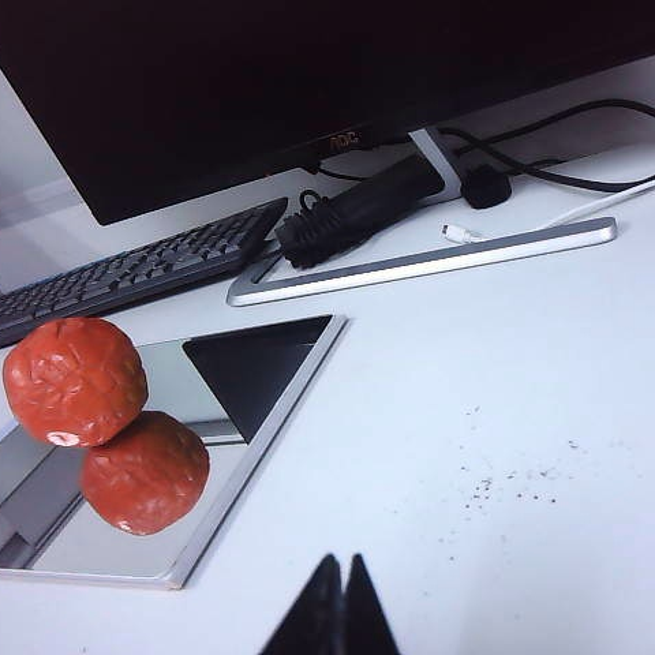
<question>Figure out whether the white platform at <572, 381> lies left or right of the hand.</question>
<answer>right</answer>
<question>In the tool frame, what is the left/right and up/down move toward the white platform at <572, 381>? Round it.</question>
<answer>right by 3 in, down by 3 in</answer>
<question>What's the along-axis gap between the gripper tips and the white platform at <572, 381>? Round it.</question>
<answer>6 in</answer>
